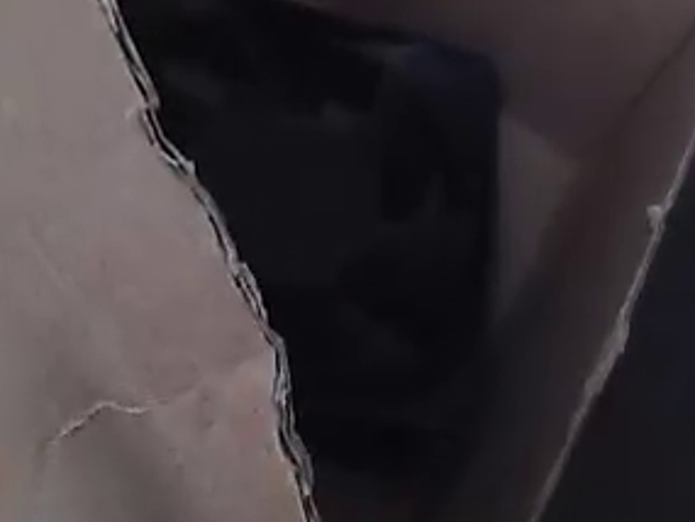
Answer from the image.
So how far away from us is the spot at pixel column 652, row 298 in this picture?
331mm
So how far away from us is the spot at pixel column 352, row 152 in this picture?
303mm
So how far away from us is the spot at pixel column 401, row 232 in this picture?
298mm
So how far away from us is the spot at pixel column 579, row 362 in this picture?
218mm
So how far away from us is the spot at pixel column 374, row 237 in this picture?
296mm
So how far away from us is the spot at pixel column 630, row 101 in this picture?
316mm
